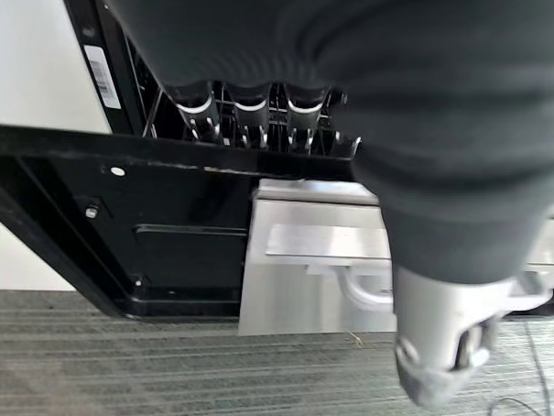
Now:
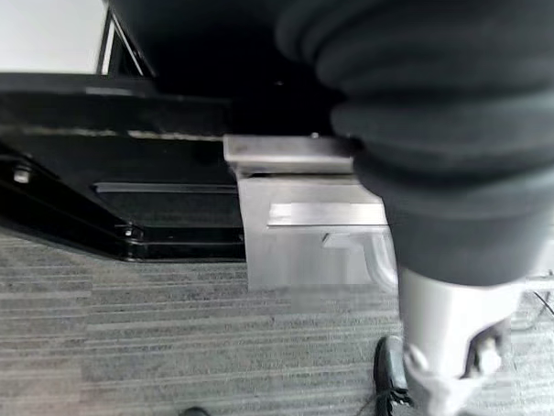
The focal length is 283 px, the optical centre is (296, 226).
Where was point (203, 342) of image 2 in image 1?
out of view
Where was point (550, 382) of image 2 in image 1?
out of view
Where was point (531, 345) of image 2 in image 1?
out of view
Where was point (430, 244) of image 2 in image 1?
on the gripper
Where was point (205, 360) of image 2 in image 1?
out of view
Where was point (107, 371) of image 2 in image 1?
out of view
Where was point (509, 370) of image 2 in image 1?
out of view
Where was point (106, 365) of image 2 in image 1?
out of view
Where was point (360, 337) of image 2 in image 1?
out of view
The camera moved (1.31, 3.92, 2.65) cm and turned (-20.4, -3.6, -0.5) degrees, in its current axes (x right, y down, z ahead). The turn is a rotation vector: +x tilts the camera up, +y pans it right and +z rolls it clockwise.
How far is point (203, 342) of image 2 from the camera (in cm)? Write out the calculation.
In image 1: out of view, so can't triangulate
Estimated depth ≈ 59.4 cm
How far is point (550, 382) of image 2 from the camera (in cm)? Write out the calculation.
In image 1: out of view, so can't triangulate
Estimated depth ≈ 67.5 cm
